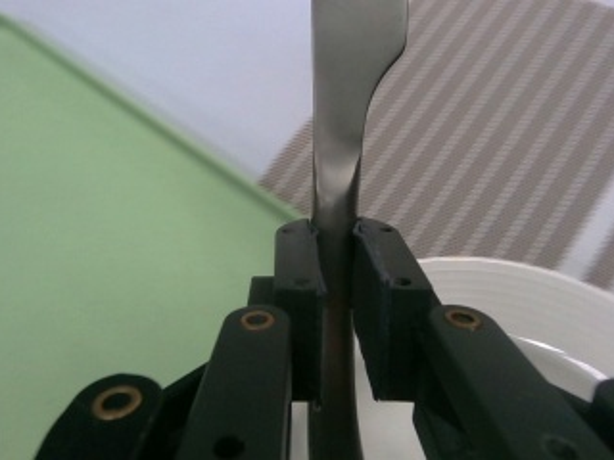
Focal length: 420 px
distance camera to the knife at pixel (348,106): 9.6cm
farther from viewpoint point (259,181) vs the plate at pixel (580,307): point (259,181)
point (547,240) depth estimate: 20.4cm
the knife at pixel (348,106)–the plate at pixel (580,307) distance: 13.1cm
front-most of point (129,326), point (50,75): point (129,326)
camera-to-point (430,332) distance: 6.9cm
